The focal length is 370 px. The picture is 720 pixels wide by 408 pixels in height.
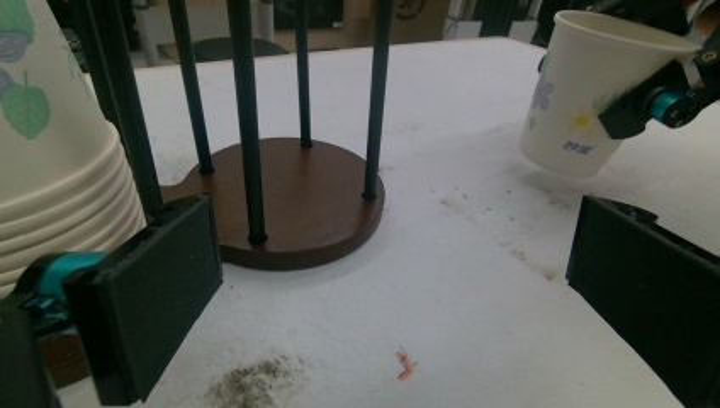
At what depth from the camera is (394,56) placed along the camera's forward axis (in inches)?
18.43

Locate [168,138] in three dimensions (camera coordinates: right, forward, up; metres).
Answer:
(-0.129, 0.248, 0.044)

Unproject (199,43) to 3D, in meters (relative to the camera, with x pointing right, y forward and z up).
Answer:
(-0.514, 1.172, 0.513)

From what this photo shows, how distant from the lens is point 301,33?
19.4cm

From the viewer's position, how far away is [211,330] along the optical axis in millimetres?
137

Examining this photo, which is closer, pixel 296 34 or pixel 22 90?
pixel 22 90

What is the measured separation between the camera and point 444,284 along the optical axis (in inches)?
6.62

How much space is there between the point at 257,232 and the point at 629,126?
0.200 metres

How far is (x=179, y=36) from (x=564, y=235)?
21.9 cm

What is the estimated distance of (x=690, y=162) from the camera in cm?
30.7

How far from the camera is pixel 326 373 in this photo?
0.423 feet

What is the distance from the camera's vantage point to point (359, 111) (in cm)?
31.8

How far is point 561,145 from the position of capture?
8.62 inches

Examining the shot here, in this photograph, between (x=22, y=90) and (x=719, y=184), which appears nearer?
(x=22, y=90)

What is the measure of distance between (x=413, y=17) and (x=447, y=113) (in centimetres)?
237.4

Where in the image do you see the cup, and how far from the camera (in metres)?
(583, 94), 0.200 metres

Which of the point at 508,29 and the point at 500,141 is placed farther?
the point at 508,29

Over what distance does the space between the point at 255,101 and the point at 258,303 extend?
0.079 m

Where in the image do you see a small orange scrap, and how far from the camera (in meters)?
(405, 364), 0.135 meters
